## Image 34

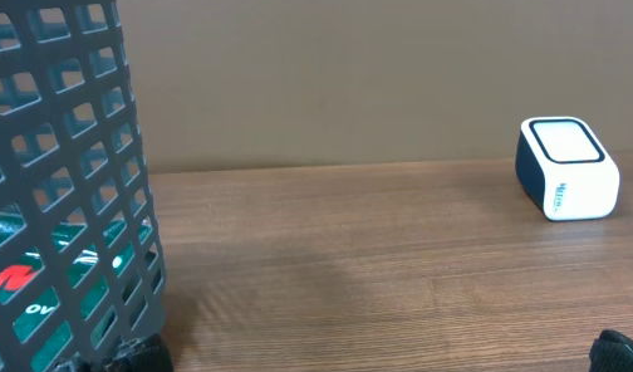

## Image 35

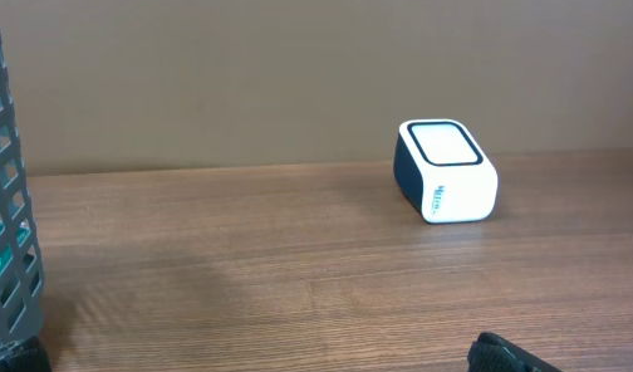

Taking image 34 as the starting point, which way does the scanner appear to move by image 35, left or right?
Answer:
Left.
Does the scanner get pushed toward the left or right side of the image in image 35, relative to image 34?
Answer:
Left.
